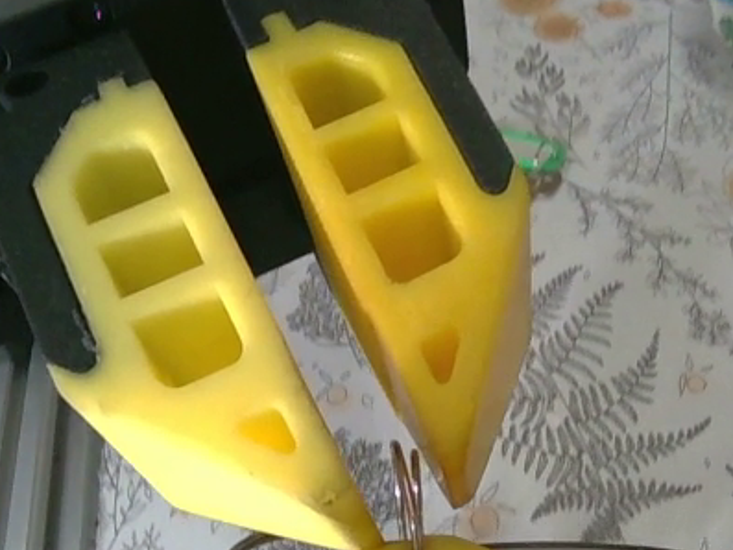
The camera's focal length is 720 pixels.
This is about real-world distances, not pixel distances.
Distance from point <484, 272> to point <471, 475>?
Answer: 1.0 inches
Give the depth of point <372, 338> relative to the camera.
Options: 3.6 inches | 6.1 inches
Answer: 3.6 inches
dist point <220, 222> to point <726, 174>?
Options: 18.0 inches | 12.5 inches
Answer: 12.5 inches
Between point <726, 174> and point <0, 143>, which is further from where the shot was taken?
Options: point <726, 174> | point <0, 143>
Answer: point <726, 174>
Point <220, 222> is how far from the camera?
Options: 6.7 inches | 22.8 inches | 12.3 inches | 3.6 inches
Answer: 3.6 inches
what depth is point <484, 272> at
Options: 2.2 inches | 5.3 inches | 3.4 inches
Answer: 3.4 inches
